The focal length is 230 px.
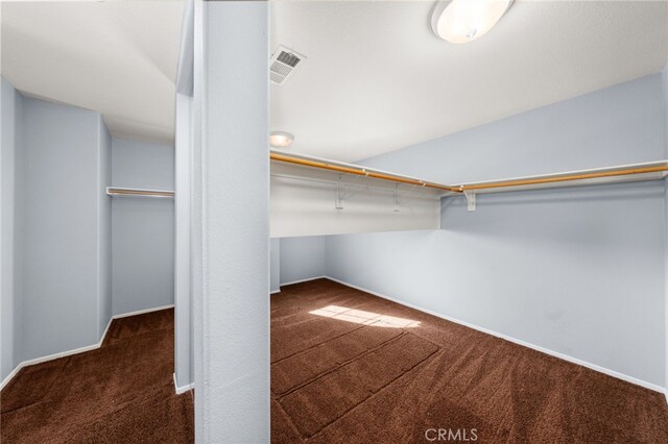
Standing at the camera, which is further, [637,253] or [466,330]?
[466,330]

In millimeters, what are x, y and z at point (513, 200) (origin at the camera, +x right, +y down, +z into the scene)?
(1974, -236, 2580)

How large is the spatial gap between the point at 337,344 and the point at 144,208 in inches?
131

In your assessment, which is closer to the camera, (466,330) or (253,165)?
(253,165)

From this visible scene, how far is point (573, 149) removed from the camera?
224 cm

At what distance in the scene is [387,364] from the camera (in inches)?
86.1

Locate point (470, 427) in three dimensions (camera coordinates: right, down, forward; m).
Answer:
(0.90, 1.36, 1.54)

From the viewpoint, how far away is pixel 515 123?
8.52ft

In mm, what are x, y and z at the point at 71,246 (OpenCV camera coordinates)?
(-2691, 251, 2398)

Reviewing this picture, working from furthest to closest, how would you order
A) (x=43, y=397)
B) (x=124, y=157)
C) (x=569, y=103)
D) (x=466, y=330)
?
(x=124, y=157) > (x=466, y=330) > (x=569, y=103) > (x=43, y=397)

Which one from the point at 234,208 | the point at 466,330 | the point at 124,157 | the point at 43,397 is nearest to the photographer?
the point at 234,208

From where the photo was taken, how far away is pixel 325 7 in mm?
1307

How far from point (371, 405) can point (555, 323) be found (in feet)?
6.65

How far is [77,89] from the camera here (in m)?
2.08

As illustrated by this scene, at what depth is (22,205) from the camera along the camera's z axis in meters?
2.17

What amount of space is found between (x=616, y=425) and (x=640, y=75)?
8.66ft

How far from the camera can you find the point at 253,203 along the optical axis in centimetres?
68

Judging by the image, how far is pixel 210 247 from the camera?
622mm

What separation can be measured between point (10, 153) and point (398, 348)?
3.92 metres

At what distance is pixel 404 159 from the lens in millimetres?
3768

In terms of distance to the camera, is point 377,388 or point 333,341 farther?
point 333,341

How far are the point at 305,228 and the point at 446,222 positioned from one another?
215 centimetres

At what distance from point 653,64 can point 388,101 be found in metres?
1.94
